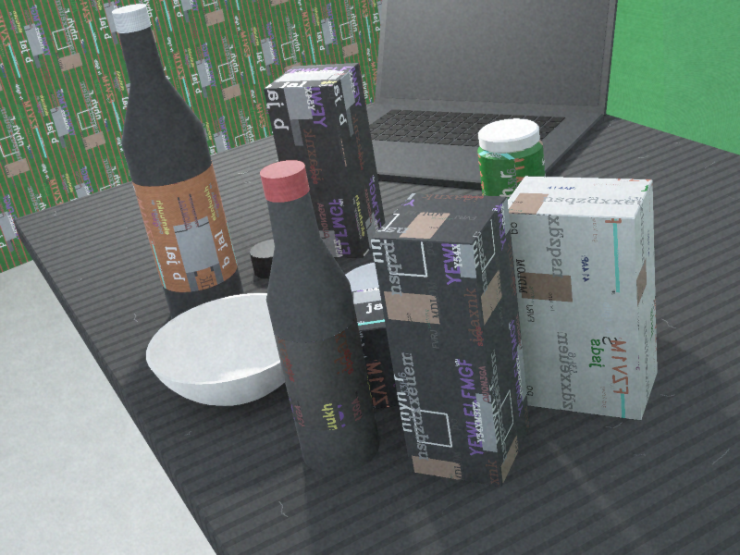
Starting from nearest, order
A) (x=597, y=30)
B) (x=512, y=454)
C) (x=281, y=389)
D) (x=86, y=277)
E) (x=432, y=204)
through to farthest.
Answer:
(x=432, y=204) < (x=512, y=454) < (x=281, y=389) < (x=86, y=277) < (x=597, y=30)

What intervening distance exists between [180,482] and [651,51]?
211.3cm

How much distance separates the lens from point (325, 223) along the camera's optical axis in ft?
3.385

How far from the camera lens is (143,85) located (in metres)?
0.870

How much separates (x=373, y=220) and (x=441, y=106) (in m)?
0.393

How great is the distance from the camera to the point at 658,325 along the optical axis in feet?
2.750

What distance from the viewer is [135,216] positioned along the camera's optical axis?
1.240m

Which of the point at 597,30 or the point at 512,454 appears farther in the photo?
the point at 597,30

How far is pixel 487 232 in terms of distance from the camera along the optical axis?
0.623 m

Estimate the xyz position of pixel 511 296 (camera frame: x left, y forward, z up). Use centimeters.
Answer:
(-9.8, 67.9, -1.3)

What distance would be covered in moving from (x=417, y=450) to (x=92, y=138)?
10.038 ft

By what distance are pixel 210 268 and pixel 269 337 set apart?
9.8 centimetres

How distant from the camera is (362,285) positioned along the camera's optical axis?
969mm

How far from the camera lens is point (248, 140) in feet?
12.827

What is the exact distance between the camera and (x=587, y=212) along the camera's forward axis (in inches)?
26.40

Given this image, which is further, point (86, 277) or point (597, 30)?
point (597, 30)

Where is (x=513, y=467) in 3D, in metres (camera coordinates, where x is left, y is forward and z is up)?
(-0.103, 0.705, -0.136)
